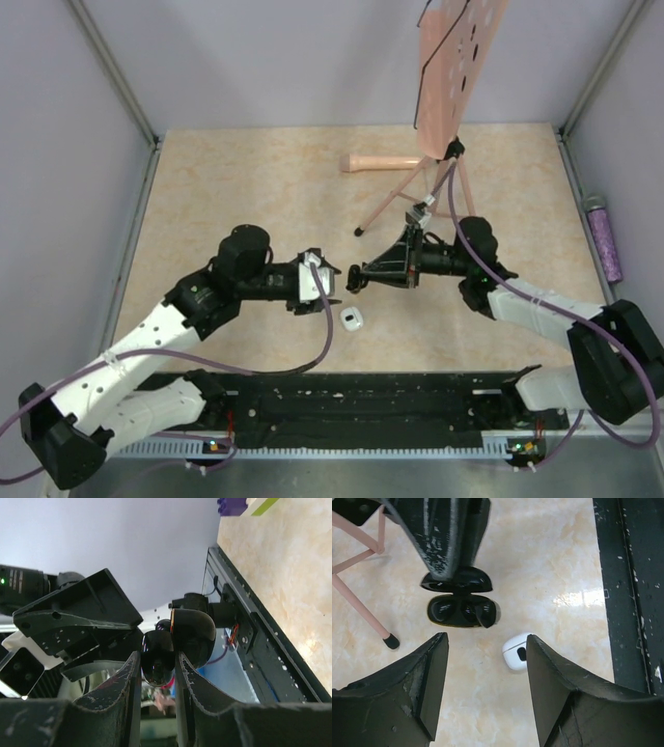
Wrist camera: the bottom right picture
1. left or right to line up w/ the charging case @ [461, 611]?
left
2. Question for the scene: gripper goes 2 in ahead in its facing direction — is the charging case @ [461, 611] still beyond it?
No.
